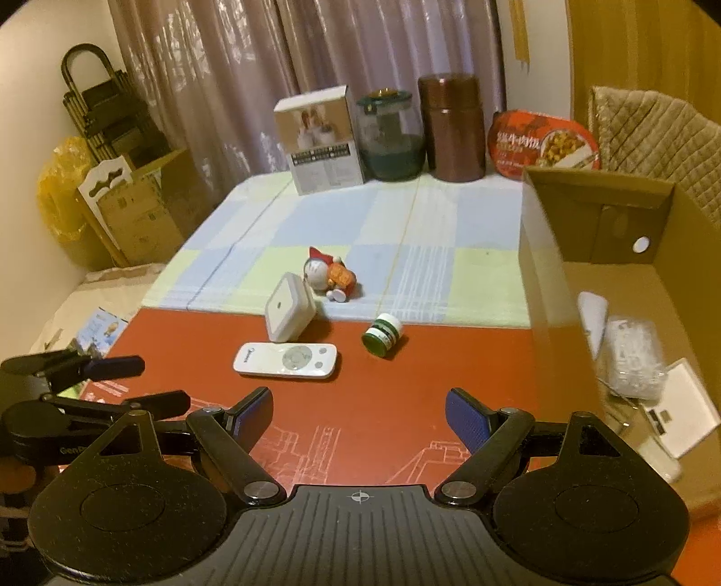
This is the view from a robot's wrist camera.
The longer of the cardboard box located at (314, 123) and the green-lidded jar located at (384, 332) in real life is the cardboard box.
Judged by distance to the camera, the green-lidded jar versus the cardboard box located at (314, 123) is closer.
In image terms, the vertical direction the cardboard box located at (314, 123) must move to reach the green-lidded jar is down.
